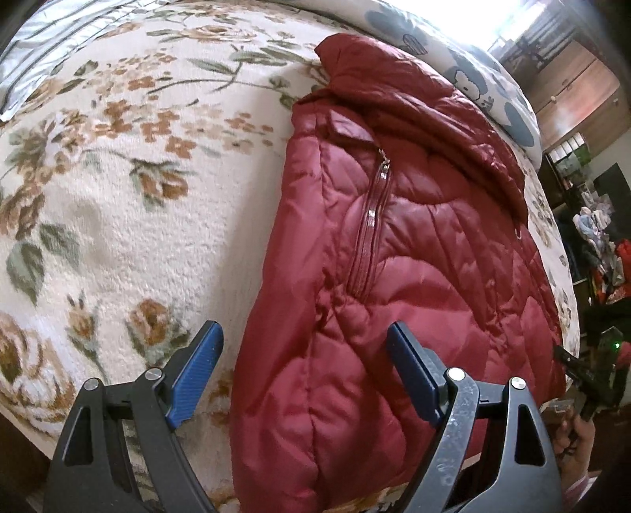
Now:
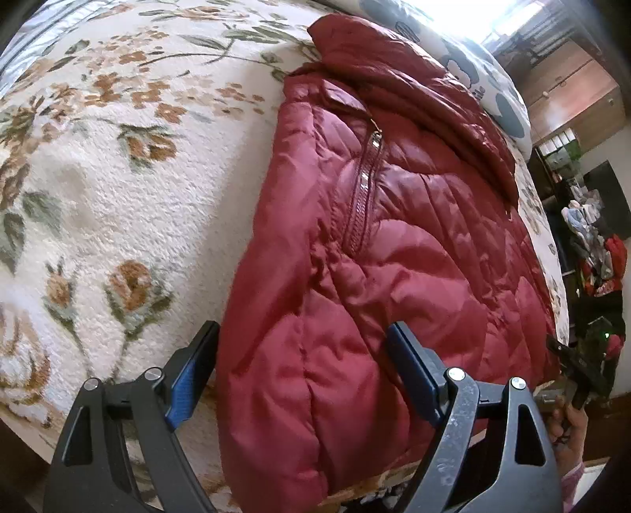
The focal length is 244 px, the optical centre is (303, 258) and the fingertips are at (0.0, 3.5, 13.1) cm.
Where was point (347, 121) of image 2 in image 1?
[355, 154]
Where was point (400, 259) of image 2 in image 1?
[404, 296]
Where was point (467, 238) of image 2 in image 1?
[472, 267]
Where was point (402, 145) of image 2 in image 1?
[409, 174]
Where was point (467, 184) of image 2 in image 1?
[475, 209]
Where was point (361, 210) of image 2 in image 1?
[366, 251]
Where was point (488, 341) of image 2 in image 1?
[488, 368]
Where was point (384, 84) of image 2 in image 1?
[392, 109]
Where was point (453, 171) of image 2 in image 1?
[461, 196]
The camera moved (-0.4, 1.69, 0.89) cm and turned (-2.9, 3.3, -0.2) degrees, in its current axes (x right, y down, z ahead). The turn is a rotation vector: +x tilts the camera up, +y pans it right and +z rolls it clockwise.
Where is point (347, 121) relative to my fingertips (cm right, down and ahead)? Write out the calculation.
Same point in image 1: (355, 154)
Lens distortion: too large to triangulate
Estimated depth ≈ 17.7 cm
Right of the camera ≈ 3.7 cm
Down from the camera ≈ -11.3 cm
Offset = (right, down, depth) - fingertips = (3.7, -11.3, 17.7) - (0.0, 3.5, 13.1) = (3.7, -14.8, 4.6) cm
If I closed now, would that point be between the fingertips? no
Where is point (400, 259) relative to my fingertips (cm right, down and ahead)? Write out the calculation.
Same point in image 1: (404, 296)
Lens distortion: too large to triangulate
Estimated depth ≈ 13.9 cm
Right of the camera ≈ 5.9 cm
Down from the camera ≈ 0.1 cm
Offset = (right, down, depth) - fingertips = (5.9, 0.1, 13.9) - (0.0, 3.5, 13.1) = (5.9, -3.4, 0.8) cm
If I closed now, would that point be between the fingertips? no
